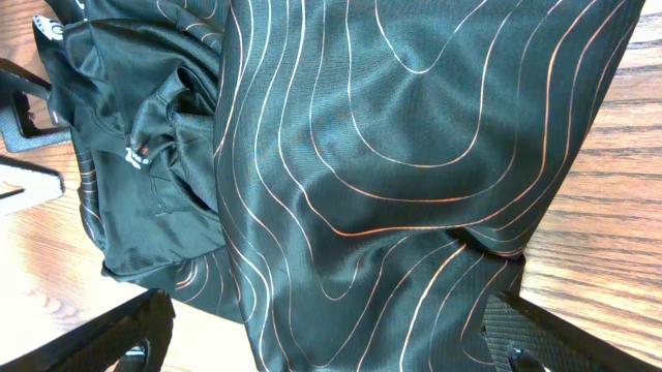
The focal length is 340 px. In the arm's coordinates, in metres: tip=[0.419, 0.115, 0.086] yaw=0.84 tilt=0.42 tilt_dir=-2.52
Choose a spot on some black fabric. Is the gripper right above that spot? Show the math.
Black fabric: pixel (396, 113)
Where the gripper would land: (385, 221)
Offset right in the picture: about 0.002 m
Offset up in the picture: about 0.047 m
Picture right, in the arm's axes = (cos(yaw), sin(yaw)) = (cos(0.84), sin(0.84)) = (0.667, 0.745)
Picture up, in the arm's axes = (-sin(yaw), cos(yaw)) = (-0.745, 0.667)
Move = offset right * picture right + offset up * picture up = 0.002 * (0.667, 0.745) + 0.047 * (-0.745, 0.667) = (-0.034, 0.033) m
New position = tip + move = (0.419, 0.115) + (-0.034, 0.033) = (0.385, 0.148) m
Length of the move = sqrt((-0.034)^2 + 0.033^2) = 0.047 m
Lined up (within 0.02 m)? 0.047 >= 0.02, so no
